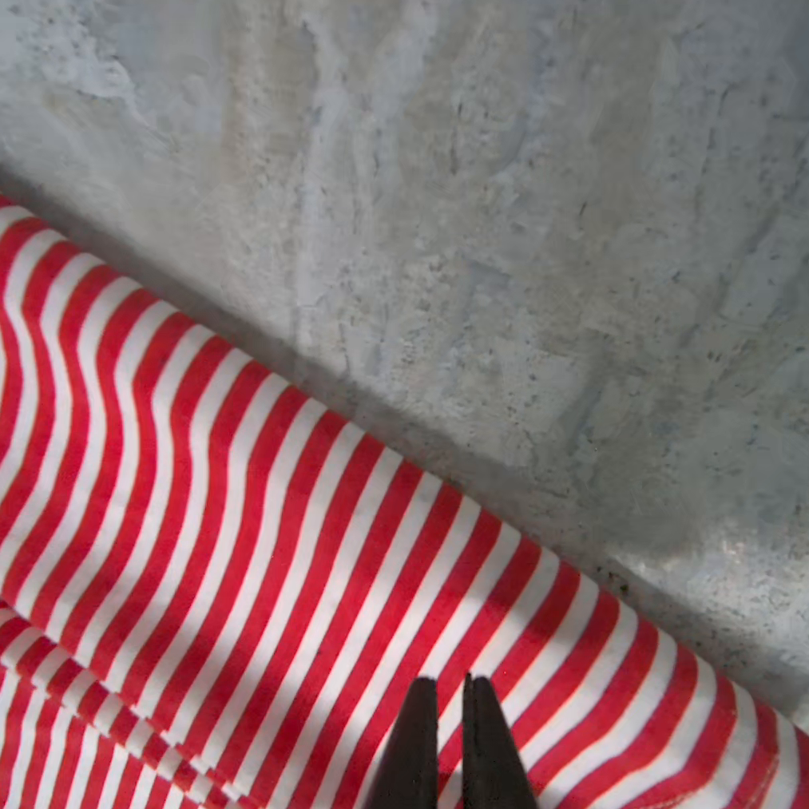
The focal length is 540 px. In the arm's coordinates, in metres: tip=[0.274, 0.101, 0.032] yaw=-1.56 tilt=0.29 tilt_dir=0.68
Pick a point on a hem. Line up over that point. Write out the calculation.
Hem: at (735, 807)
Where the gripper would land: (450, 650)
Offset right in the picture ≈ 0.056 m
Offset up in the picture ≈ -0.022 m
Picture right, in the arm's axes = (cos(yaw), sin(yaw)) = (cos(-1.56), sin(-1.56)) = (0.011, -1.000)
Picture up, in the arm's axes = (-sin(yaw), cos(yaw)) = (1.000, 0.011)
Move = offset right × picture right + offset up × picture up = 0.056 × (0.011, -1.000) + (-0.022) × (1.000, 0.011) = (-0.021, -0.056) m
Target = tip + move = (0.274, 0.101) + (-0.021, -0.056) = (0.253, 0.045) m
Distance to move = √((-0.021)² + (-0.056)²) = 0.060 m
Already lined up (within 0.02 m)? 0.060 ≥ 0.02, so no
